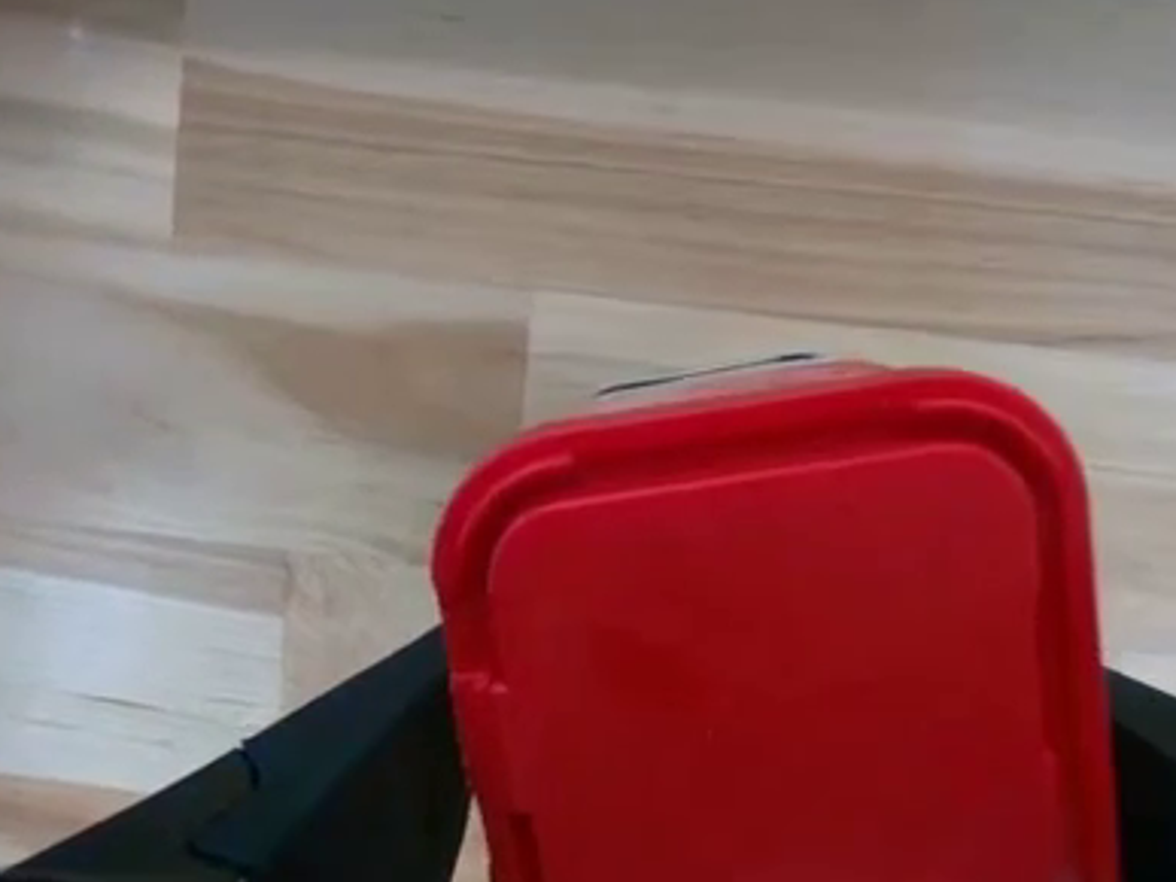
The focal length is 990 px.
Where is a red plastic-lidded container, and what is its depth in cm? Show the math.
Pixel: (767, 567)
Edges: (463, 737), (1102, 688)
Apparent size = sqrt((1102 - 463)**2 + (737 - 688)**2) = 641 px
True size ~ 4.6 cm
Depth = focal length * true size / apparent size = 990 * 4.6 / 641 = 7.1 cm
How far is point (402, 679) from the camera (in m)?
0.090
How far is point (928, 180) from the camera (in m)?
0.141
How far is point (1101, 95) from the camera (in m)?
0.138
